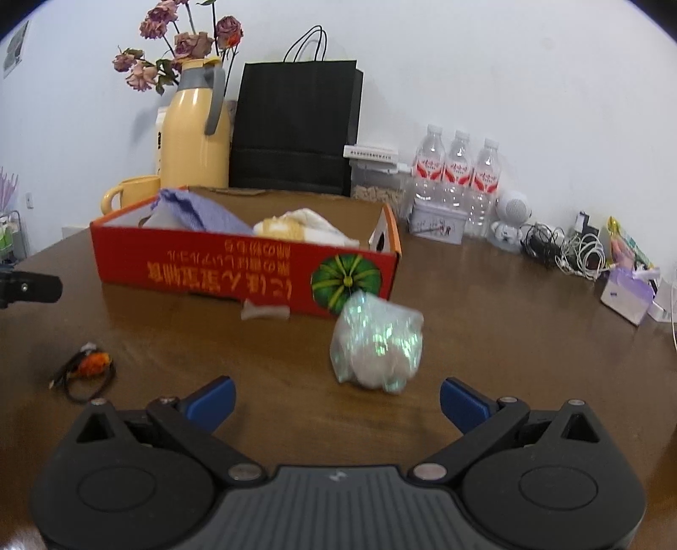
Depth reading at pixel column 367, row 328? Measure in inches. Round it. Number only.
7

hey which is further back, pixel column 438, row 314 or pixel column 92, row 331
pixel column 438, row 314

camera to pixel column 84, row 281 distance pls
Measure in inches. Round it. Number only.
11

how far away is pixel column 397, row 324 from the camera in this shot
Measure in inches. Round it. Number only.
7

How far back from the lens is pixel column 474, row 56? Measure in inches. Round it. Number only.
19

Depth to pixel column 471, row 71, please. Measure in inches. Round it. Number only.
20

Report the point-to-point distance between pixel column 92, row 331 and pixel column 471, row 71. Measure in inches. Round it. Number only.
31

